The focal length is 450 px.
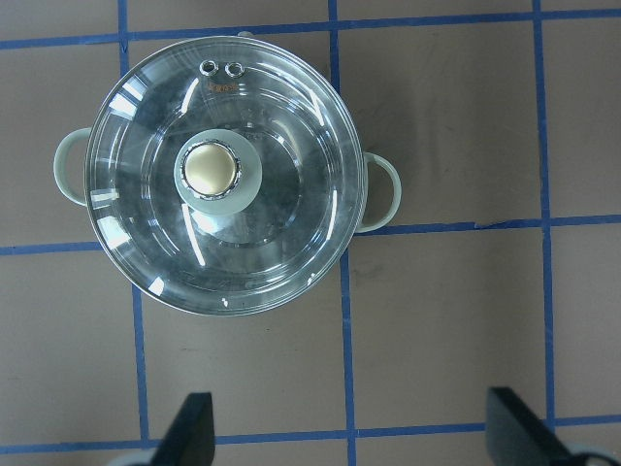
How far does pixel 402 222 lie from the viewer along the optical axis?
521 millimetres

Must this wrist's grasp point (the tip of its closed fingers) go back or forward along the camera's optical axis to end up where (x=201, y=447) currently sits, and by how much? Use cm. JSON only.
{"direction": "back", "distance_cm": 2.9}

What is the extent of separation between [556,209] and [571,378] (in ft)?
0.658

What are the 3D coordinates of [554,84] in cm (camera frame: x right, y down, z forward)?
(27.4, -16.7, 51.4)

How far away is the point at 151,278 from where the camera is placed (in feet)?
1.330

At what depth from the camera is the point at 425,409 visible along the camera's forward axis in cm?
52.8

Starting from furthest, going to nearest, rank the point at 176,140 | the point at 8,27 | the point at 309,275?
the point at 8,27, the point at 176,140, the point at 309,275

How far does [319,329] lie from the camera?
525 mm

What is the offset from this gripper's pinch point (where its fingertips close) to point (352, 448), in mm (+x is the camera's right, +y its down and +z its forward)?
(32, 198, 370)

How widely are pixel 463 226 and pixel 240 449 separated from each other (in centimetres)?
37.1

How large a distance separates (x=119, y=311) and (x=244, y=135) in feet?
0.841

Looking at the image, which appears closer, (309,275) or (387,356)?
(309,275)

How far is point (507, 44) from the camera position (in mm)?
513

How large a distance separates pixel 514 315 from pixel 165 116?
439 mm

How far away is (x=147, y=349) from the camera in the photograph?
20.69 inches

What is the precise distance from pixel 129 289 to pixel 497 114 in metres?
0.473

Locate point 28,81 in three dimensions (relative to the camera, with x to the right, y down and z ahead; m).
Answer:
(-0.332, -0.172, 0.514)

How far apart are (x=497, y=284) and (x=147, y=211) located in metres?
0.394

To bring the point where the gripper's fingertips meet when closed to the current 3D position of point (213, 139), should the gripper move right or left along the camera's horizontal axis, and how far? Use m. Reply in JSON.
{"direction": "left", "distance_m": 0.087}

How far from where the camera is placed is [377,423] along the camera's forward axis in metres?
0.529

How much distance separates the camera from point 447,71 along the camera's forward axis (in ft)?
1.686

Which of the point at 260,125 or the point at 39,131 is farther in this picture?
the point at 39,131

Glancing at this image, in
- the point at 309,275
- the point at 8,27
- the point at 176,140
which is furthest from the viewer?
the point at 8,27

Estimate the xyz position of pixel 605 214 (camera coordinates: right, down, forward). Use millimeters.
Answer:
(337, -19, 520)

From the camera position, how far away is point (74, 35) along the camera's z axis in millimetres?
512

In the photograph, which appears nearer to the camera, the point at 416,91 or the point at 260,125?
the point at 260,125

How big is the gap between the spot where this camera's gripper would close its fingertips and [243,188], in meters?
0.215
